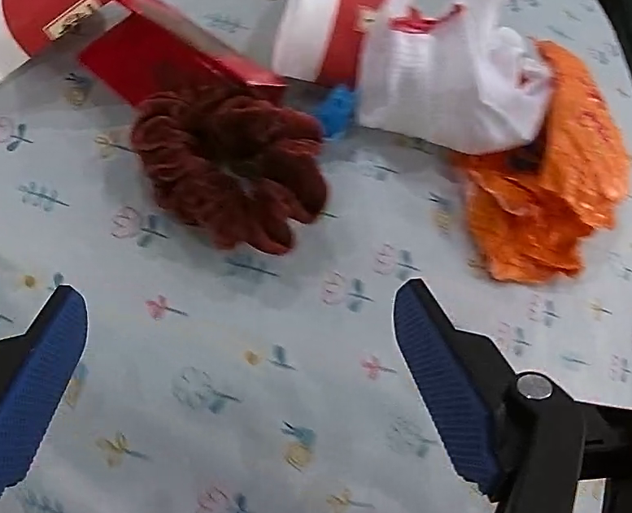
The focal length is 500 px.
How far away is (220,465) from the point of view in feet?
0.629

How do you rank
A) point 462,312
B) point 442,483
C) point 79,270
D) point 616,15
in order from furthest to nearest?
point 616,15 > point 462,312 > point 442,483 > point 79,270

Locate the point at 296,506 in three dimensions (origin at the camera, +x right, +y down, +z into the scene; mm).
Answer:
(-4, 108, 197)

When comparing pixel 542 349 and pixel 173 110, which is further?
pixel 542 349

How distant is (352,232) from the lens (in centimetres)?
23.8

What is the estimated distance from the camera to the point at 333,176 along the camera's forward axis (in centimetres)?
24.3

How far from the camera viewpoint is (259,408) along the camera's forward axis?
7.99 inches

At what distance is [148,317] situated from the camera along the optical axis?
198mm

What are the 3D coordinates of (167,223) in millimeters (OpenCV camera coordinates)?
(-64, -14, 211)

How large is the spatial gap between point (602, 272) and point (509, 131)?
126 millimetres

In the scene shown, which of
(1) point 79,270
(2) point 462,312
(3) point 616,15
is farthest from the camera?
(3) point 616,15

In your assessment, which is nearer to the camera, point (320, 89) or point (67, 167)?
point (67, 167)

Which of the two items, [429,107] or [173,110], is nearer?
[173,110]

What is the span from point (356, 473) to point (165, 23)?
8.59 inches

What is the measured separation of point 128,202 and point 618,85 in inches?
15.16

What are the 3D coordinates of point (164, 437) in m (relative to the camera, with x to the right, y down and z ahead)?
(-0.057, 0.075, 0.187)

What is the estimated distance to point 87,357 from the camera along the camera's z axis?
185 mm

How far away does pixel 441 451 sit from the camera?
0.733ft

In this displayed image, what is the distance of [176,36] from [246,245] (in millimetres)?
97

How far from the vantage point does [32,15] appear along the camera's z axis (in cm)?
17.2

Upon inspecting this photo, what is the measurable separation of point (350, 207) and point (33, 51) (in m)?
0.165

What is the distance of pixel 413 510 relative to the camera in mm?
212

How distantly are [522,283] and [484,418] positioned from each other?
0.200m
